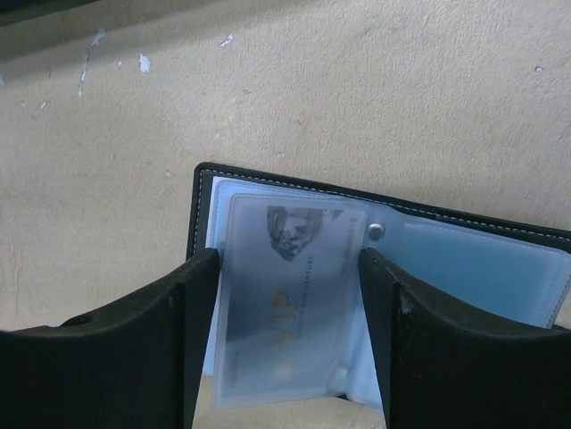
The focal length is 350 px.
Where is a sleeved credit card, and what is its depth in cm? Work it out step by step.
Location: (285, 313)
Endpoints: (220, 298), (351, 311)
Apparent span = √((351 - 220)² + (311 - 298)²) = 132 px
Physical span ≈ 5.5 cm
Depth = focal length · physical span / apparent span = 350 · 5.5 / 132 = 14.6 cm
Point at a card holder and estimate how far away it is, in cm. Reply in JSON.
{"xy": [268, 174], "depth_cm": 15.0}
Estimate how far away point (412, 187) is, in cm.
14.3
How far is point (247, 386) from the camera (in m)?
0.15
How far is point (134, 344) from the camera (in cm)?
7.1
